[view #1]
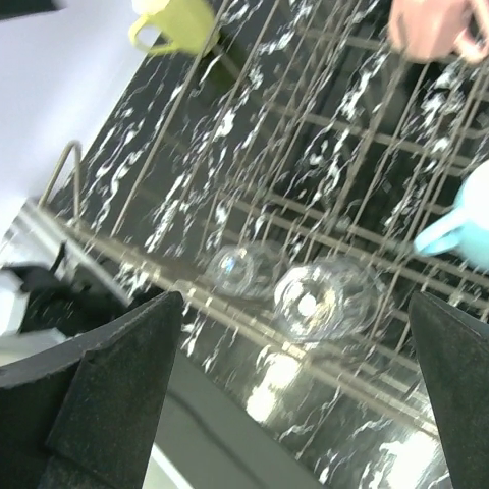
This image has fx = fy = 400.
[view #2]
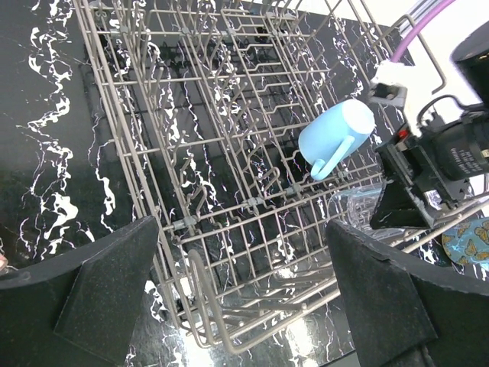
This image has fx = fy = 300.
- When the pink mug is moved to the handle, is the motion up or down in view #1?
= down
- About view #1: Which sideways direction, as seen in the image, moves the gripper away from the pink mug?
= left
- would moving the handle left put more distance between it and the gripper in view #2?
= no
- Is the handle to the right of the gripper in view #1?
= yes
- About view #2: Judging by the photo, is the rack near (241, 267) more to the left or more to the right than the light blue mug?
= left
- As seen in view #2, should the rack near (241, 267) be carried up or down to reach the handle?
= up
